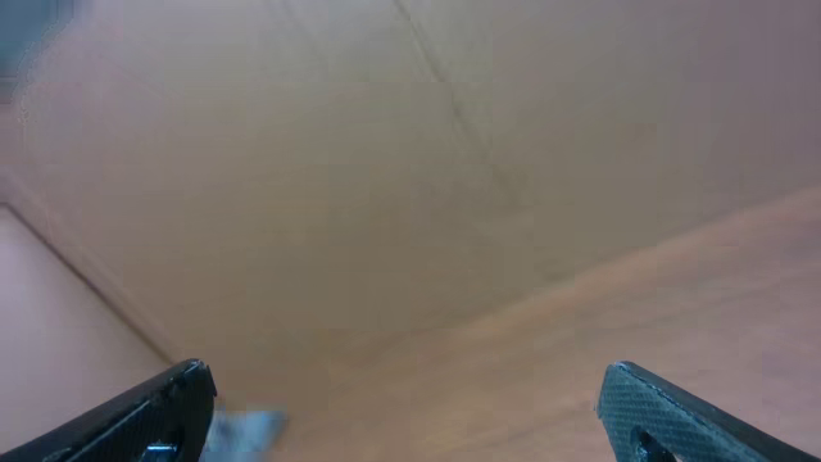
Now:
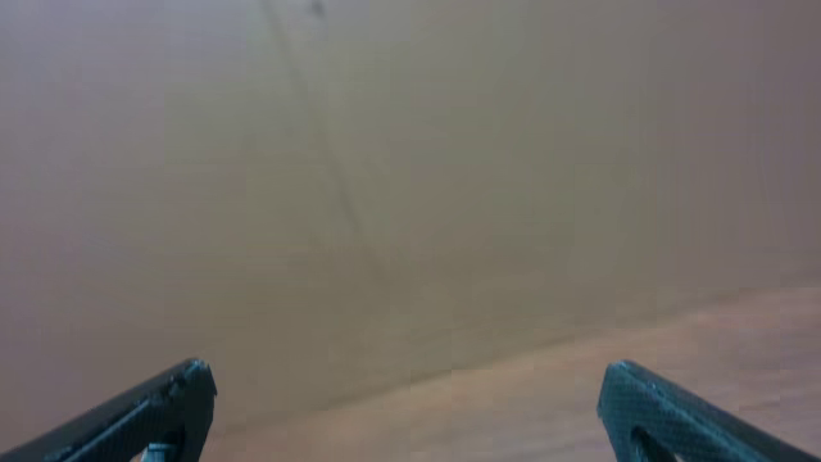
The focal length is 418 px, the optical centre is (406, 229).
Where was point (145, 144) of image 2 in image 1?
[269, 82]
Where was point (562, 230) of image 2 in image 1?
[668, 74]
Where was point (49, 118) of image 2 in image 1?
[204, 79]
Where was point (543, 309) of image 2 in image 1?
[662, 173]
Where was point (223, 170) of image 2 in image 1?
[329, 90]
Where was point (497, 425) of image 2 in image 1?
[620, 294]
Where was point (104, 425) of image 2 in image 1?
on the gripper
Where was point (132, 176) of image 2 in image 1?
[264, 113]
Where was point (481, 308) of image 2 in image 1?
[590, 183]
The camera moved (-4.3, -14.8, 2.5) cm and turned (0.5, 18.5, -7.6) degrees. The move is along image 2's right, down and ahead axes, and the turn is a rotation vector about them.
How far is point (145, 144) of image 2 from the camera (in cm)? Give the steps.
In image 1: (269, 82)
Lens distortion: small
Without the rotation = (269, 82) rotated by (-0.5, -18.5, 7.6) degrees = (123, 31)
Parallax in y = 31 - 144 = -113 px
Pixels from centre = 31 - 229 = -198 px
Depth = (focal length * move down - pixels from centre * move ahead) / parallax = (418 * (-14.8) - (-198) * 2.5) / (-113) = (-6186.4 - (-495)) / (-113) = -5691.4 / (-113) = 50.4 cm
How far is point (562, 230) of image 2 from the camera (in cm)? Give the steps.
In image 1: (668, 74)
Lens distortion: small
Without the rotation = (668, 74) rotated by (-0.5, -18.5, 7.6) degrees = (521, 121)
Parallax in y = 121 - 230 = -109 px
Pixels from centre = 121 - 229 = -108 px
Depth = (focal length * move down - pixels from centre * move ahead) / parallax = (418 * (-14.8) - (-108) * 2.5) / (-109) = (-6186.4 - (-270)) / (-109) = -5916.4 / (-109) = 54.3 cm
